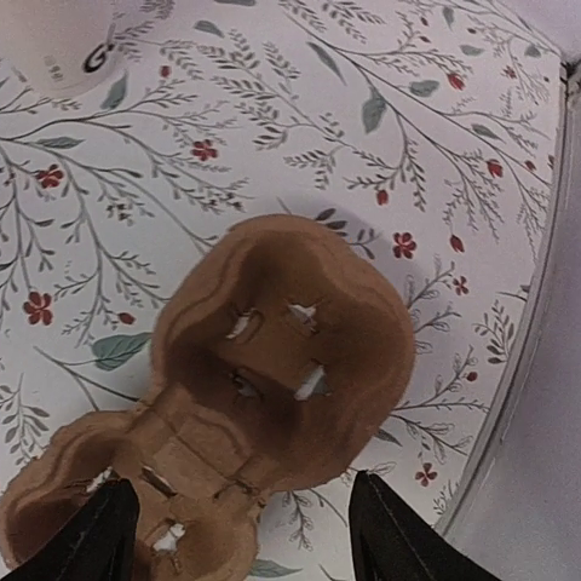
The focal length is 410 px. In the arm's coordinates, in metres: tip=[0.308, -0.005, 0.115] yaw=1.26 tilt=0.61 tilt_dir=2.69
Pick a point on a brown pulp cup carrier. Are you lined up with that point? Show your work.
Brown pulp cup carrier: at (283, 347)
Where the gripper would land if it went straight down: (224, 445)
Offset right in the picture ~ 0.034 m
Offset up in the picture ~ 0.039 m
Picture right, in the arm's axes = (cos(yaw), sin(yaw)) = (cos(1.26), sin(1.26)) = (0.306, 0.952)
Picture up, in the arm's axes = (-sin(yaw), cos(yaw)) = (-0.952, 0.306)
Move = offset right * picture right + offset up * picture up = 0.034 * (0.306, 0.952) + 0.039 * (-0.952, 0.306) = (-0.027, 0.044) m
Target = tip + move = (0.308, -0.005) + (-0.027, 0.044) = (0.281, 0.039) m
Distance to move = sqrt((-0.027)**2 + 0.044**2) = 0.052 m
Lined up (within 0.02 m)? 0.052 >= 0.02, so no
